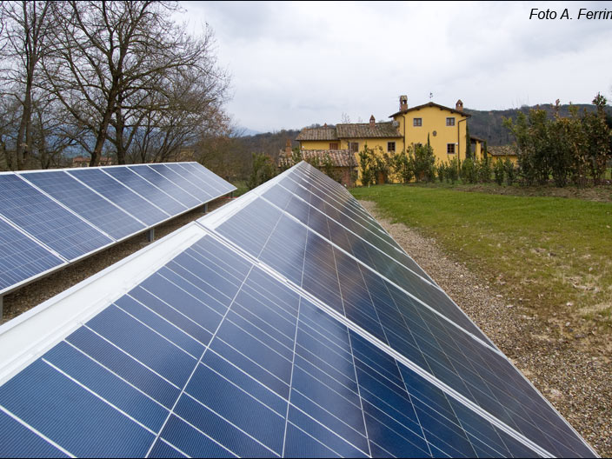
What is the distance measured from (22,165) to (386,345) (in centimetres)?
1737

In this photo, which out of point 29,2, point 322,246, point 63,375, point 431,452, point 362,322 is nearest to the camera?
point 63,375

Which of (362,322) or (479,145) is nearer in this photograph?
(362,322)

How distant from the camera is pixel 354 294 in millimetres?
3265

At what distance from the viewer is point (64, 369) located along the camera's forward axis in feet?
4.33

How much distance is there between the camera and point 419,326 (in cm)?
337

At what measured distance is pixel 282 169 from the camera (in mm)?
29658

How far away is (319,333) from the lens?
2337 millimetres

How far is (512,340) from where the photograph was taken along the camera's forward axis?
21.8 ft

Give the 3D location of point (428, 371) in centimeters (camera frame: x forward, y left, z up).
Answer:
(252, -79, -92)

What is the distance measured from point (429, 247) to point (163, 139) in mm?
19317

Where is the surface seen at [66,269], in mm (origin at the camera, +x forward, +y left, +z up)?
(8726, 5284, -895)

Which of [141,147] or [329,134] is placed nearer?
[141,147]

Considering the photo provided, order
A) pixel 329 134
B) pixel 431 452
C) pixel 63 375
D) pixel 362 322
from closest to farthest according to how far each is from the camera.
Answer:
pixel 63 375
pixel 431 452
pixel 362 322
pixel 329 134

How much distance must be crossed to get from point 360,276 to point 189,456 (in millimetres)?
2804

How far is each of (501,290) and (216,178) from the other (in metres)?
15.1

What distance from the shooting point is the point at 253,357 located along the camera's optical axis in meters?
1.80

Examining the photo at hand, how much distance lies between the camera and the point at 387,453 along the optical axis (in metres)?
1.55

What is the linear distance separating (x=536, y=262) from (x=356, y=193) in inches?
777

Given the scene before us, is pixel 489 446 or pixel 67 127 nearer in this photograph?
pixel 489 446

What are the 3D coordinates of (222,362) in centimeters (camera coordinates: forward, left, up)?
(167, 35, -57)

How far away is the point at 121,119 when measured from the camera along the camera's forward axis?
766 inches

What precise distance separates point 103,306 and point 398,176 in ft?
111
